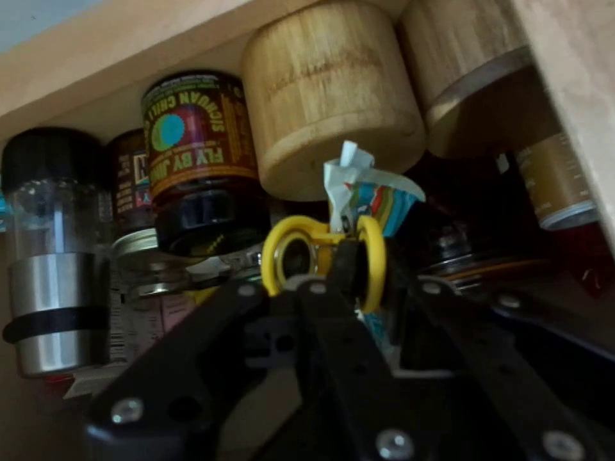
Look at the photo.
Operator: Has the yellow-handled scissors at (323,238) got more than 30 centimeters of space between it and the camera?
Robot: no
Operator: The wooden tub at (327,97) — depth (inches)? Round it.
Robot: 9
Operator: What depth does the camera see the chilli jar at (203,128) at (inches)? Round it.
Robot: 10
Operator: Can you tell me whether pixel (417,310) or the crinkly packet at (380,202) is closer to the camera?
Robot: pixel (417,310)
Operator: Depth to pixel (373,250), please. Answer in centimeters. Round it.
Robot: 15
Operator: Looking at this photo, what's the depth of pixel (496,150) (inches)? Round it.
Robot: 11
